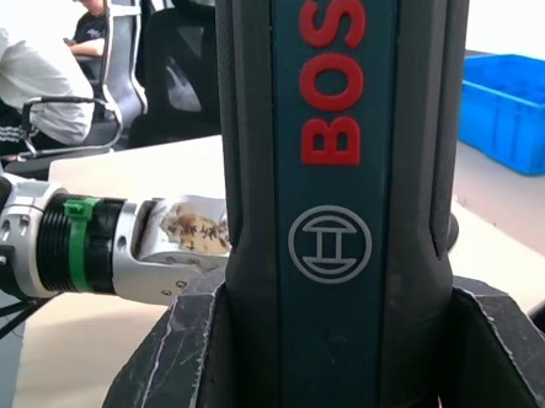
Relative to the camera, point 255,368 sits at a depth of 7.7 cm.
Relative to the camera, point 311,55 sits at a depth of 6.2 cm.
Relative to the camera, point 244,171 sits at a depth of 6.9 cm.
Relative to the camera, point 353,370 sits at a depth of 7.1 cm.
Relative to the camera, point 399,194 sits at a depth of 6.4 cm.
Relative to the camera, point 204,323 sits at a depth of 6.9 cm.
